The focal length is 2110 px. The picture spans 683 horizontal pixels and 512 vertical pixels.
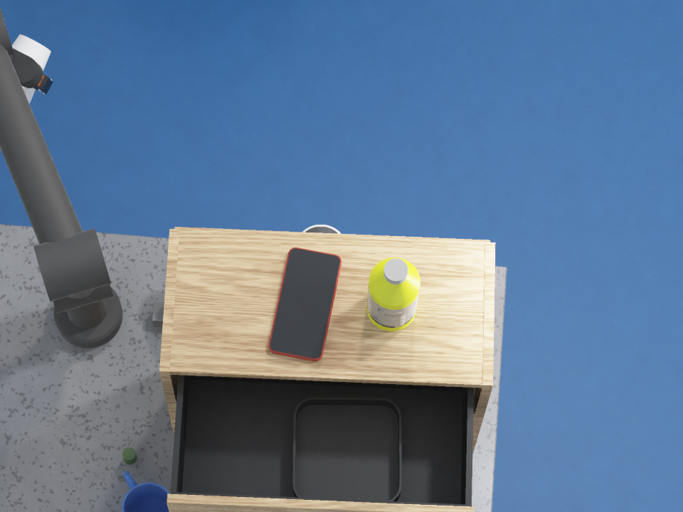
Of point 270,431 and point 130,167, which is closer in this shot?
point 270,431

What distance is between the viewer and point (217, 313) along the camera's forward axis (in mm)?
2765

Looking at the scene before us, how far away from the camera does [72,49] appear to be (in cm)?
451.3

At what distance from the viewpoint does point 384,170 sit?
443.0cm

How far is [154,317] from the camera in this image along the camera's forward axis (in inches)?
131.10

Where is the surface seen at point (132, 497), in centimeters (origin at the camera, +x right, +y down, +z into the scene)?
(-31.7, 36.7, 321.3)

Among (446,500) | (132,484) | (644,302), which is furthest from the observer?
(644,302)

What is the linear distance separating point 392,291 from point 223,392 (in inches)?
13.60

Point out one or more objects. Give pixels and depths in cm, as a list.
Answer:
- cap (129, 456): 325.6 cm
- mug (144, 496): 325.1 cm

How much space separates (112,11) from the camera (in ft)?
14.910

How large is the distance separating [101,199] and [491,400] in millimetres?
1345

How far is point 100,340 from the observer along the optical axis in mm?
3318

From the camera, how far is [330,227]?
3307 mm

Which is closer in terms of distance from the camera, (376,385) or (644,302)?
(376,385)

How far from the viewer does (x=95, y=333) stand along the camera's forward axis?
10.878 feet

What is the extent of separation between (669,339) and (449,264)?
1.617 meters

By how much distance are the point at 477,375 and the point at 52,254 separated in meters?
0.618

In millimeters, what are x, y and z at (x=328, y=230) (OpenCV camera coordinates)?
(-21, -40, 3317)
